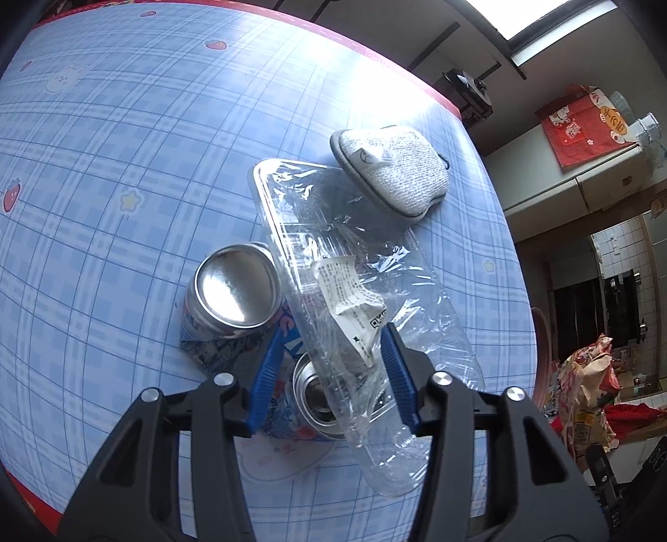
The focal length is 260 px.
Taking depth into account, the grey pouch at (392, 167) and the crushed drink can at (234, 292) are 13.5 centimeters apart.
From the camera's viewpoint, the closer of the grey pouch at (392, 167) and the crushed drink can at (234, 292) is the crushed drink can.
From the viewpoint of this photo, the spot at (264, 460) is 11.9 centimeters away.
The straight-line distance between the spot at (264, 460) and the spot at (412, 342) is 11.8 centimeters.
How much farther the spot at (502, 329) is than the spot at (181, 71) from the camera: 7.7 centimeters.
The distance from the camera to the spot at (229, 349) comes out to 12.4 centimeters.
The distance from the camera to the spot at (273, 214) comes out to 11.7 centimeters.
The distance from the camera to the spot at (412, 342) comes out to 14.7 centimeters.
